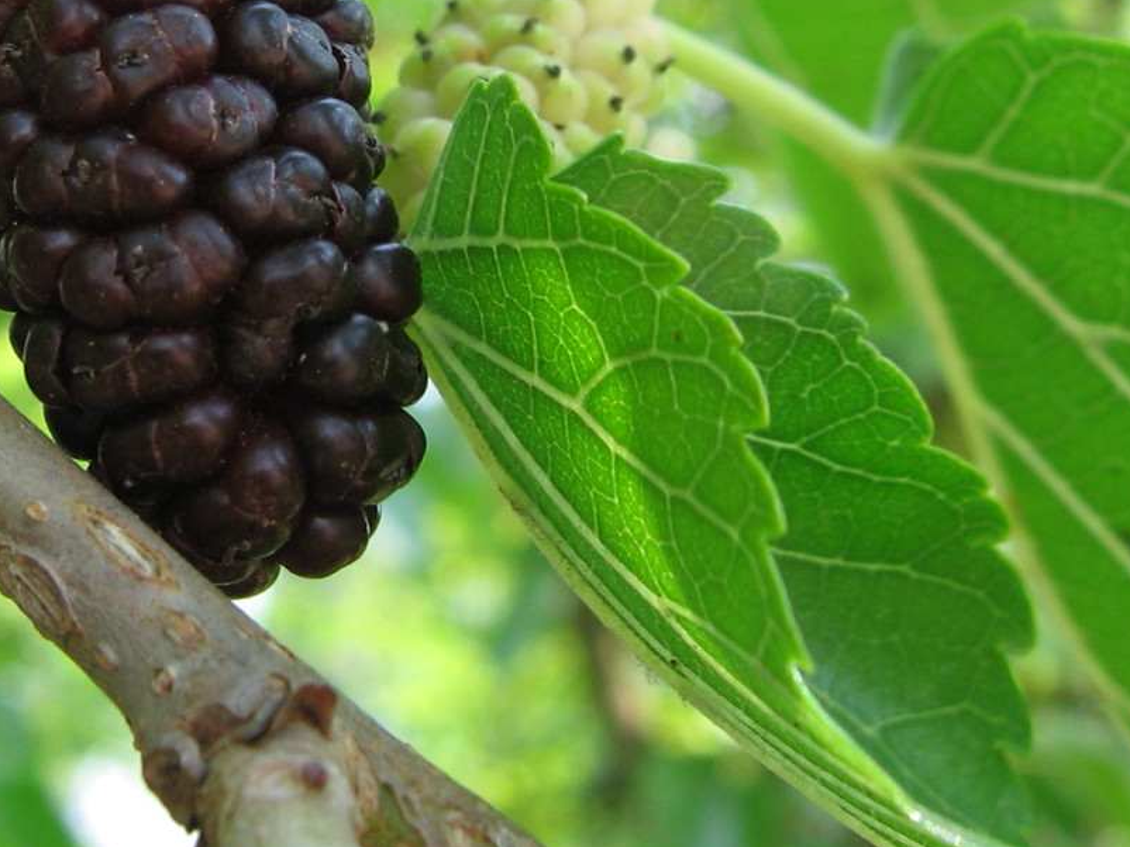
The dark purple mulberry @ <183, 174> lies at roughly 7 cm from the camera.
Measured from the camera, the unripe white mulberry @ <547, 57> is 8 cm away.
